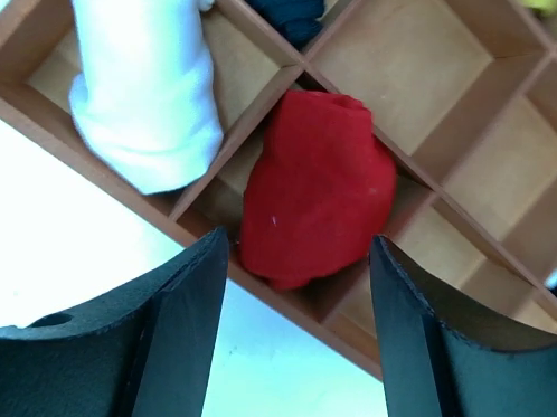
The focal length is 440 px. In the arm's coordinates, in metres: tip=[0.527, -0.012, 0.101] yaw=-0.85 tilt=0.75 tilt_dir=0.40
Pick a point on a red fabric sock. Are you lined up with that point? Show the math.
Red fabric sock: pixel (319, 196)
Going straight down, the gripper lands at: (277, 217)
Offset right in the image ≈ 0.016 m
Offset up in the image ≈ 0.010 m
Image right, in the arm's axes = (cos(yaw), sin(yaw)) = (cos(-0.85), sin(-0.85)) = (0.660, -0.751)
Image up, in the arm's axes = (-sin(yaw), cos(yaw)) = (0.751, 0.660)
Move = offset right * image right + offset up * image up = 0.016 * (0.660, -0.751) + 0.010 * (0.751, 0.660) = (0.018, -0.005) m
Goal = tip + move = (0.527, -0.012) + (0.018, -0.005) = (0.545, -0.017) m
Length of the move = sqrt(0.018^2 + (-0.005)^2) = 0.019 m
Lined up (within 0.02 m)? 0.019 < 0.02, so yes
